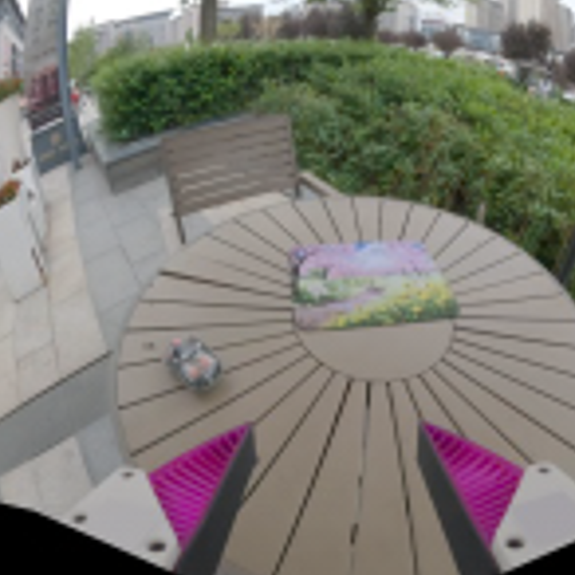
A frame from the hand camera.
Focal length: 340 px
What's the camera depth reading for the spot at pixel x=565, y=206? Reply in plain English. Answer: Seen from the camera, the spot at pixel x=565, y=206 lies at a depth of 1.3 meters.
what depth is the spot at pixel x=131, y=80 at
Reply in plain English. Answer: Seen from the camera, the spot at pixel x=131, y=80 lies at a depth of 2.6 meters.
How far from the camera would you say the spot at pixel x=151, y=242 is? Reply in plain English. Answer: The z-distance from the camera to the spot at pixel x=151, y=242 is 2.2 meters.
